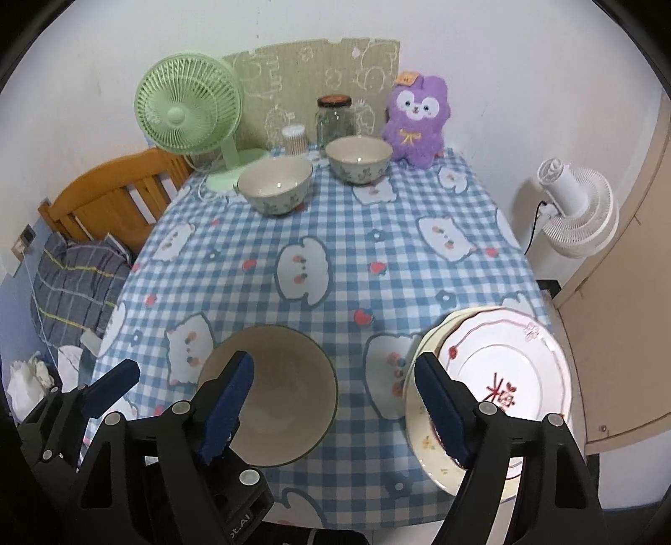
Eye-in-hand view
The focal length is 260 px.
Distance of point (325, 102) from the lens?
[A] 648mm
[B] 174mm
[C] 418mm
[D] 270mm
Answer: [C] 418mm
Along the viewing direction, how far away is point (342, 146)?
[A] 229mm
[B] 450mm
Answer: [B] 450mm
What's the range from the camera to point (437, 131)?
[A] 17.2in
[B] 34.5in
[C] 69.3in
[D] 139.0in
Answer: [A] 17.2in
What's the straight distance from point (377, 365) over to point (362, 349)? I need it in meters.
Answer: 0.026m
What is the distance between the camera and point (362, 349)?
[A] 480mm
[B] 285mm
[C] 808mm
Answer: [B] 285mm
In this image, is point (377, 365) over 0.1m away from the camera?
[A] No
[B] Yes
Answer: [B] Yes
